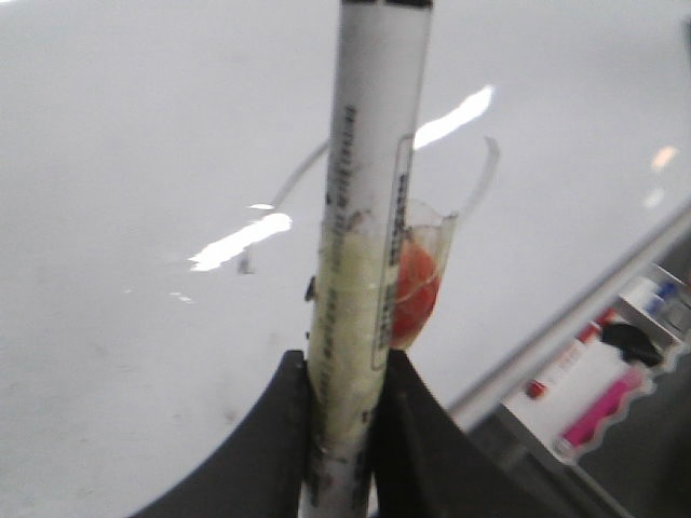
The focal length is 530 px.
In camera coordinates, point 287,280 has a depth of 10.8 in.
For point 313,137 versus point 141,425, the deeper object is point 313,137.
When point 109,233 and point 292,480 are compared by camera distance, the farther is point 109,233.
Taking depth into account, point 313,137 and point 347,148 are 8.5 in apart.
Point 287,280 and point 141,425 sit about 3.7 in from each other.
